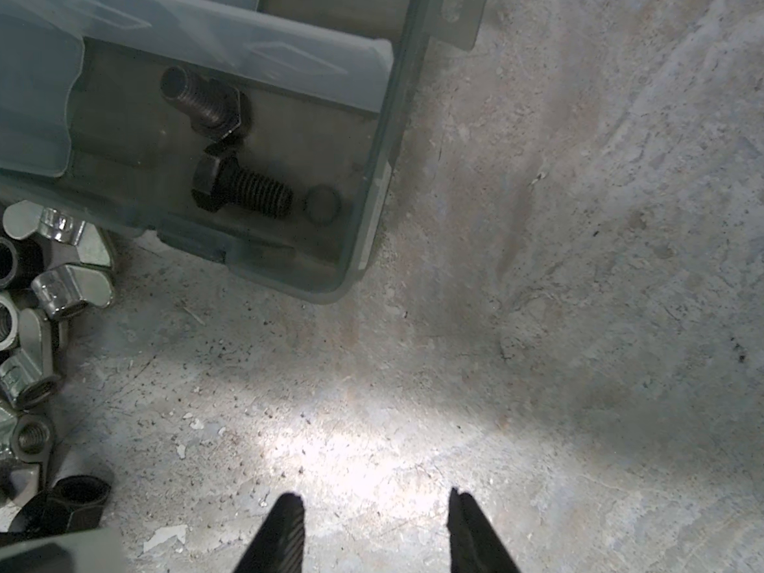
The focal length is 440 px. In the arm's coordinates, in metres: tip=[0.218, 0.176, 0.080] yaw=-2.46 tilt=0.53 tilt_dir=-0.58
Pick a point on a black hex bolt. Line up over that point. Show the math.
Black hex bolt: pixel (222, 182)
Spot straight below the gripper: (401, 414)
Error right in the picture: about -0.062 m
Error up in the picture: about 0.082 m
Picture right, in the arm's axes = (cos(yaw), sin(yaw)) = (cos(-2.46), sin(-2.46)) = (-0.777, -0.630)
Picture up, in the arm's axes = (-sin(yaw), cos(yaw)) = (0.630, -0.777)
Move = error right * picture right + error up * picture up = -0.062 * (-0.777, -0.630) + 0.082 * (0.630, -0.777) = (0.100, -0.025) m
Goal = tip + move = (0.218, 0.176) + (0.100, -0.025) = (0.318, 0.151) m
Length of the move = sqrt(0.100^2 + (-0.025)^2) = 0.103 m
Already lined up (within 0.02 m)? 0.103 >= 0.02, so no
